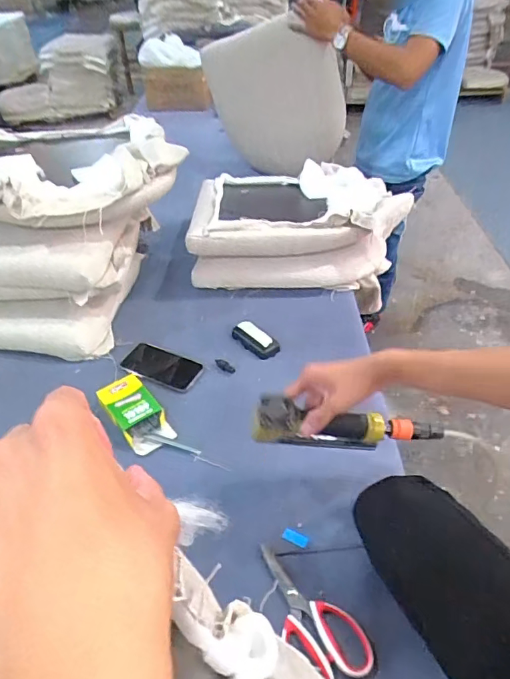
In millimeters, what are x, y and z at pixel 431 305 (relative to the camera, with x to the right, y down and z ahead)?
(809, -158, 2207)

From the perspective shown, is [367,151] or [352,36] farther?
[367,151]

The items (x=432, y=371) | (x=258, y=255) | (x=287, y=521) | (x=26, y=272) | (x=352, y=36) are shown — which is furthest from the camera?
(x=352, y=36)

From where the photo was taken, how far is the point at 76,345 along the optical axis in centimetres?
96.7

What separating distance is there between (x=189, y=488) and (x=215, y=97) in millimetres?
1600

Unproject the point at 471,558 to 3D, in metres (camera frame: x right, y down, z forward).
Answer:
(0.240, 0.243, 0.533)

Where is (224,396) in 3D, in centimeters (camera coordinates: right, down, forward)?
(-5.7, 10.8, 90.9)

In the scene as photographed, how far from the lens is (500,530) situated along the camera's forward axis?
1434 mm

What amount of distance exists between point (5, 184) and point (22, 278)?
0.176 meters

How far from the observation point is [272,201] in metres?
1.326

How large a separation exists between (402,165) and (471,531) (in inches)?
48.60

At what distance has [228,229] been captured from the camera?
1.059m

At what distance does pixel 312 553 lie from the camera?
666 millimetres

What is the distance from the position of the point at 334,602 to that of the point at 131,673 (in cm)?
55.6

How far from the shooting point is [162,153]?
1.034m

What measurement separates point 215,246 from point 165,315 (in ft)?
0.672

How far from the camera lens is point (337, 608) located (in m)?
0.608

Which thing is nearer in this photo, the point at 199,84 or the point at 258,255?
the point at 258,255

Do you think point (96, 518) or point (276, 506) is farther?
point (276, 506)

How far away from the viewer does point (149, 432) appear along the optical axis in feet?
2.711

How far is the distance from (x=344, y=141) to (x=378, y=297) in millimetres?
665

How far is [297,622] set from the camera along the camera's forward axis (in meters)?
0.598

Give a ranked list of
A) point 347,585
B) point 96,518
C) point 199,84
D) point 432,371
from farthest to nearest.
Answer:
point 199,84
point 347,585
point 432,371
point 96,518
